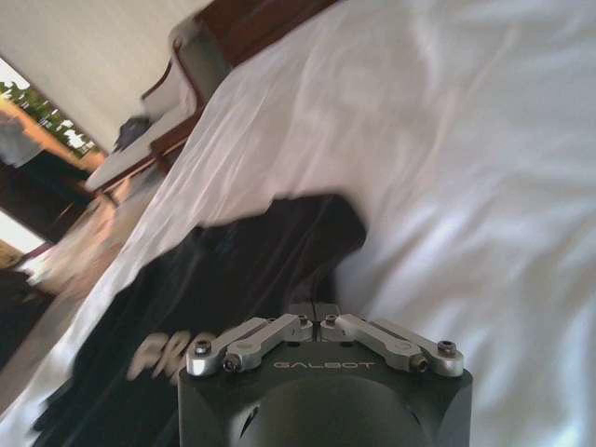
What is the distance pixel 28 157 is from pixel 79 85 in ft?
3.796

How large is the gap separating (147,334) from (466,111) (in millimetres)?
486

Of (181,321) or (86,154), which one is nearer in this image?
(181,321)

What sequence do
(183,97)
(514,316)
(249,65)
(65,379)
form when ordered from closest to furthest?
1. (514,316)
2. (65,379)
3. (249,65)
4. (183,97)

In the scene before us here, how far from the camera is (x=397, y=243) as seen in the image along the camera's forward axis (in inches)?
14.47

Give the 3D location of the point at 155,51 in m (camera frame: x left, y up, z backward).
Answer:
(1.285, 1.637, -3.375)

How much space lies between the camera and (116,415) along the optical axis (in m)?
0.408

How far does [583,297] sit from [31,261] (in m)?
5.378

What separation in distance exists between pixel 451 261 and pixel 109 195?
3.970 m

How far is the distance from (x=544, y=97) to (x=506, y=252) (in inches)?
7.45

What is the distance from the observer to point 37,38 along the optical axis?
11.192 feet

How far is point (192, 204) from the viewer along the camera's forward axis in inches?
28.98

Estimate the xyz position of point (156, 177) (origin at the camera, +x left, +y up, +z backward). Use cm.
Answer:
(137.9, 49.8, -366.6)

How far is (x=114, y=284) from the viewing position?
2.238ft

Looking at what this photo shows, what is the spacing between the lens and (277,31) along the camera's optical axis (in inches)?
106.23

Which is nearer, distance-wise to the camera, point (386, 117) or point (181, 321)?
point (181, 321)

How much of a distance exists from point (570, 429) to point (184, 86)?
3119mm

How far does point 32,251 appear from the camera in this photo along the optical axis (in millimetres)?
4317

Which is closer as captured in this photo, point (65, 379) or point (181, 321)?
point (181, 321)

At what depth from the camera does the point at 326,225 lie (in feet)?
1.401

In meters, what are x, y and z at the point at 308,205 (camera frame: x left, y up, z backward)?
(-0.020, 0.028, -0.474)

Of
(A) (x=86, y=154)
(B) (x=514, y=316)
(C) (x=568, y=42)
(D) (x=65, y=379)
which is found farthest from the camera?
(A) (x=86, y=154)

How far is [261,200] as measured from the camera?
574mm
